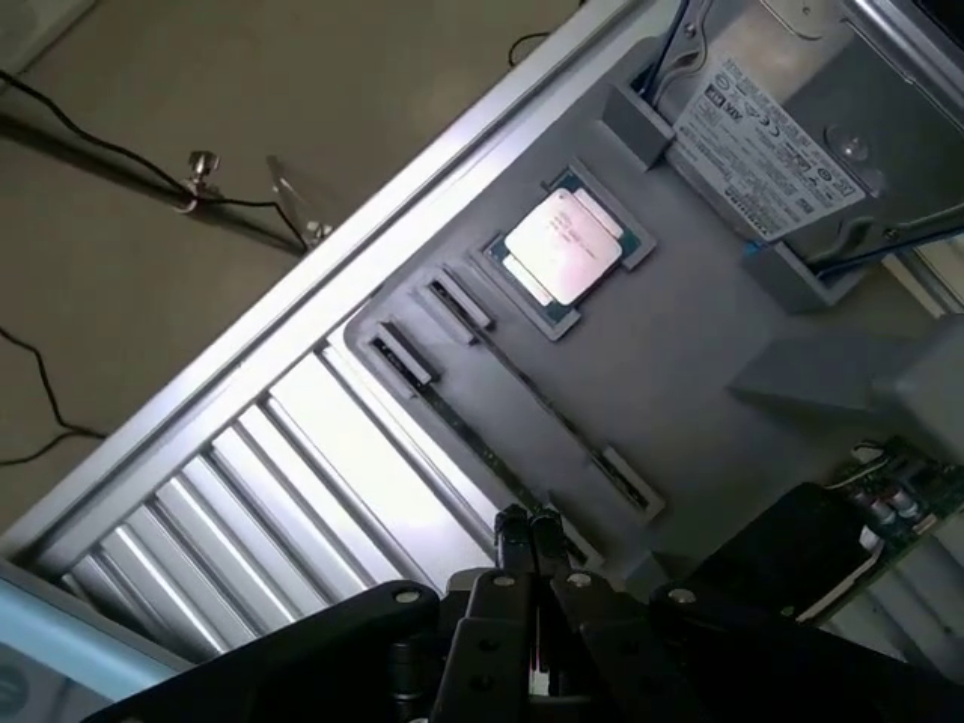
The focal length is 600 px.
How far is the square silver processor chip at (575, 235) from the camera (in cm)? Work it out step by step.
Physical size ≈ 4.2 cm
Edges: (533, 277), (601, 210)
Apparent size = √((601 - 533)² + (277 - 210)²) = 95 px
Depth = focal length × physical size / apparent size = 600 × 4.2 / 95 = 26.5 cm
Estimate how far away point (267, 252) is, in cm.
120.4
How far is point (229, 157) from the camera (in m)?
1.202
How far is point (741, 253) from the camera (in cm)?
27.1
